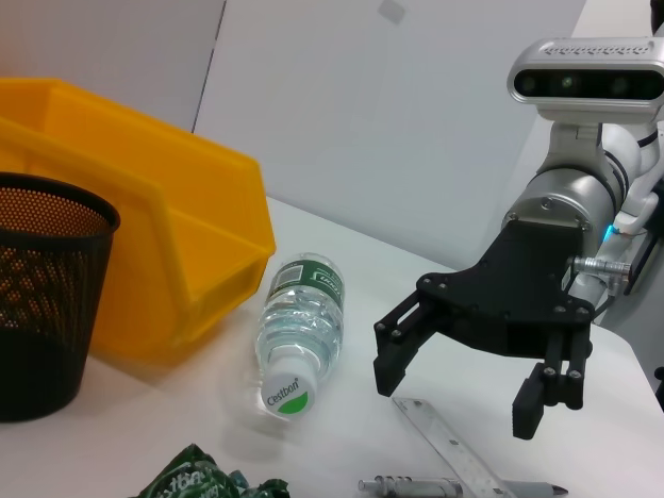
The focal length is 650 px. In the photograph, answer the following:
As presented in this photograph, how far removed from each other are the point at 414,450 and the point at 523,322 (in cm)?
14.6

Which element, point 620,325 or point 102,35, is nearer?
point 102,35

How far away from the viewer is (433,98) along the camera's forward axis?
78.2 cm

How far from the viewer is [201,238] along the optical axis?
49.4cm

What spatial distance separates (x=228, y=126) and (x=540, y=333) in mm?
610

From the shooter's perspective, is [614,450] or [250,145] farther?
[250,145]

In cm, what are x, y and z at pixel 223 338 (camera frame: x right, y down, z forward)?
(-7.8, 6.5, 47.0)

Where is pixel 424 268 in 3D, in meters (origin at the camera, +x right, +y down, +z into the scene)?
(0.110, 0.024, 0.777)

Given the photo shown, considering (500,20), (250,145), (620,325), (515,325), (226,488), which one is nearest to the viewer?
(226,488)

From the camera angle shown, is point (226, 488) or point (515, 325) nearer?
point (226, 488)

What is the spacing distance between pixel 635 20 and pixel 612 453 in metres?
1.776

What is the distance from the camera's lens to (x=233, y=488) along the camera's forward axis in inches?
10.44

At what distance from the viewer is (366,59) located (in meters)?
0.784

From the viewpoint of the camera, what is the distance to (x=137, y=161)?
0.502 metres

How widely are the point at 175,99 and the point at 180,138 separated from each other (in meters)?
0.302

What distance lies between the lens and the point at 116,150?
50.6 cm

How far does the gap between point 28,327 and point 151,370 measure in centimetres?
10.4

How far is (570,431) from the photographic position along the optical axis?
51.3cm

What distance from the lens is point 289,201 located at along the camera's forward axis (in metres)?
0.851

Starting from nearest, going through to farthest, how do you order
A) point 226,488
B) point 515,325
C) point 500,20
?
point 226,488
point 515,325
point 500,20

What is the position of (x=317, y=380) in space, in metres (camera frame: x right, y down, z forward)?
(-0.009, 0.078, 0.385)

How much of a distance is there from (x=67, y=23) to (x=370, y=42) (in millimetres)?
364

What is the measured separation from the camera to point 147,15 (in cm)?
64.0
